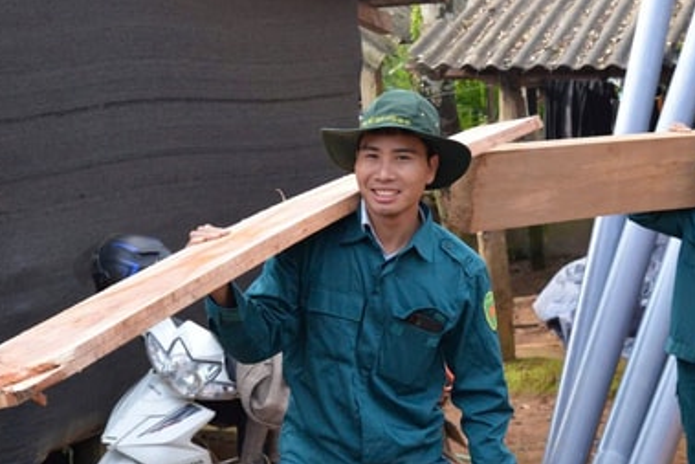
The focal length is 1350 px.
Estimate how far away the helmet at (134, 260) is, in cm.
539.5
